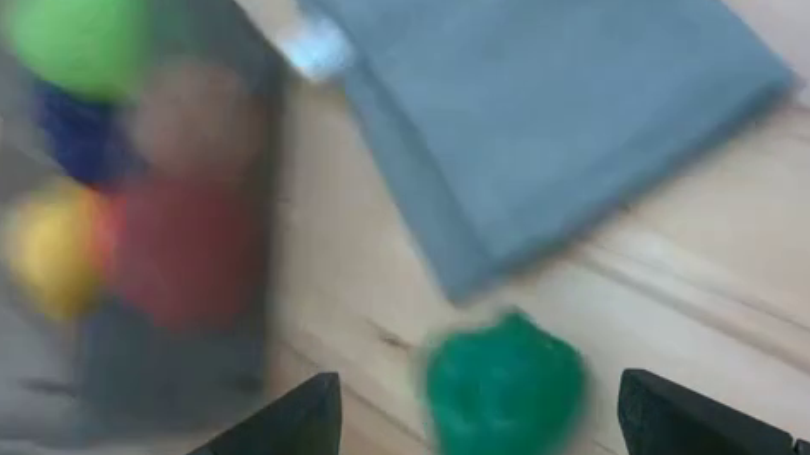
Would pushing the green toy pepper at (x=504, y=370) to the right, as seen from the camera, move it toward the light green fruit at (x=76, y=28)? no
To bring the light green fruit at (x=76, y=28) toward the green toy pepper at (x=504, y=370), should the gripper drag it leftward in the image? no
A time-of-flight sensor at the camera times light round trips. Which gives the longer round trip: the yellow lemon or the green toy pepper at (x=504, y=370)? the yellow lemon
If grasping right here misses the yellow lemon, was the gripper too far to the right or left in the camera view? right
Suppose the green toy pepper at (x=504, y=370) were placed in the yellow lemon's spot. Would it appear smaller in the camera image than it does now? yes
